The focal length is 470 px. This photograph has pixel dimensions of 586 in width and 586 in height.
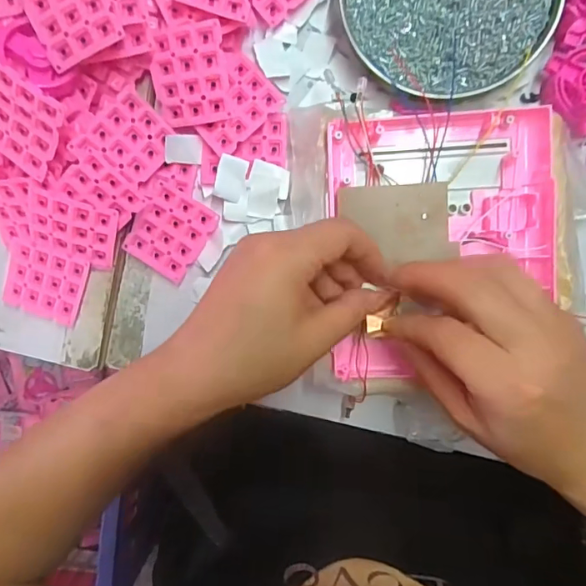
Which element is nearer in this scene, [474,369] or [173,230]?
[474,369]

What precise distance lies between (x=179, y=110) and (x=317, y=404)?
9.09 inches

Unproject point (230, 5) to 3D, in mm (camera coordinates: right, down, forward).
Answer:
(-41, -188, 307)

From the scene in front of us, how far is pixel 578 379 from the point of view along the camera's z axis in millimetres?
236

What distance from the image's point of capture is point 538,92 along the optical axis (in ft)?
1.099

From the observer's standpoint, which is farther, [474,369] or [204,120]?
[204,120]

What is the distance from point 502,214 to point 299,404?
0.188 metres

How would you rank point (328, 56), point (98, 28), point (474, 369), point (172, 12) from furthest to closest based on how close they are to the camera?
1. point (328, 56)
2. point (172, 12)
3. point (98, 28)
4. point (474, 369)

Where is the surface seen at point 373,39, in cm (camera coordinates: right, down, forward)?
(5.4, -17.2, 32.7)

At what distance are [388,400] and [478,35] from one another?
253 mm

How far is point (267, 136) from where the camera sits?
1.099 ft

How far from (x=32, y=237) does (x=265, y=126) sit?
18.2cm

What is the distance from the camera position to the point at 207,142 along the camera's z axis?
329 millimetres

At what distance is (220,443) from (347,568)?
193mm

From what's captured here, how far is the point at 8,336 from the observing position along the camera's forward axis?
0.351 meters

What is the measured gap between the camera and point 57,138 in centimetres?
29.2

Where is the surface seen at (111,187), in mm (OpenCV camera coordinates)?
(-122, -71, 308)

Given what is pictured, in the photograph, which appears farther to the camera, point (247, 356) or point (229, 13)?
point (229, 13)

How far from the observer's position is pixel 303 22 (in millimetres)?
334

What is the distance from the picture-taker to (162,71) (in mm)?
310

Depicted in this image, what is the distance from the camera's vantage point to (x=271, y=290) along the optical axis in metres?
0.231

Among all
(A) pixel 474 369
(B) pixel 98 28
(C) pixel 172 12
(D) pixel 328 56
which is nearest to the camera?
(A) pixel 474 369

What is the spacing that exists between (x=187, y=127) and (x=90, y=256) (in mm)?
115
